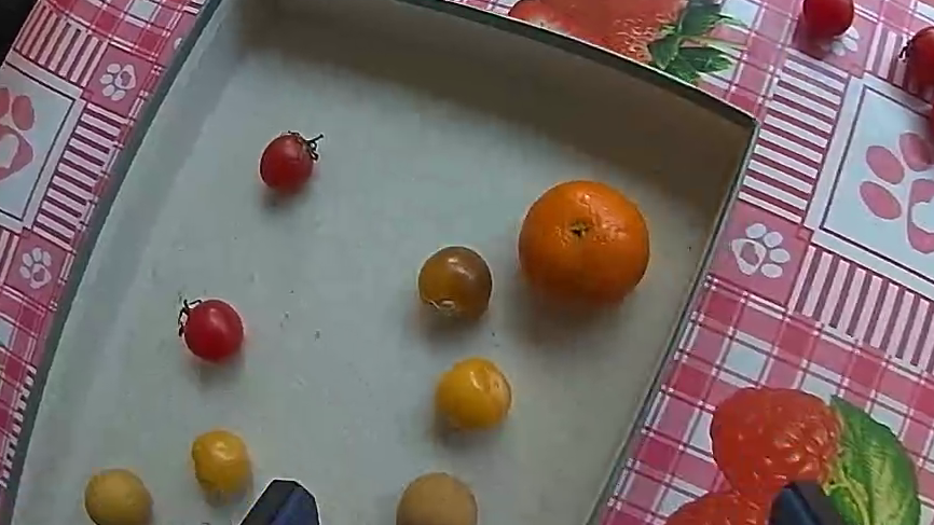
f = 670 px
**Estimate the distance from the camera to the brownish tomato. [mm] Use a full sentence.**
In this image, the depth of the brownish tomato is roughly 202 mm.

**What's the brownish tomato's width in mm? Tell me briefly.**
The brownish tomato is approximately 24 mm in width.

